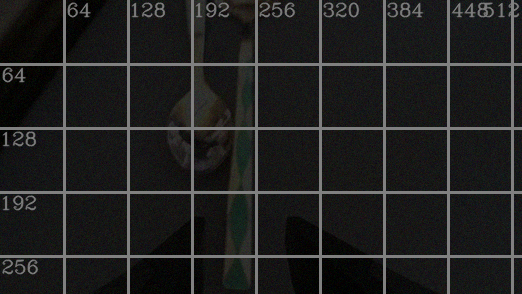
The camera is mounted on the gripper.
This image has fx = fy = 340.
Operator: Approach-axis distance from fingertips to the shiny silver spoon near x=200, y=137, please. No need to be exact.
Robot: 4 centimeters
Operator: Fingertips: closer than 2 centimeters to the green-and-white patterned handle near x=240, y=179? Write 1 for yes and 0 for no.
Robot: 0
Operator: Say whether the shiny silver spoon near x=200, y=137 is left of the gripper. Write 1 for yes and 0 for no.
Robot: 1
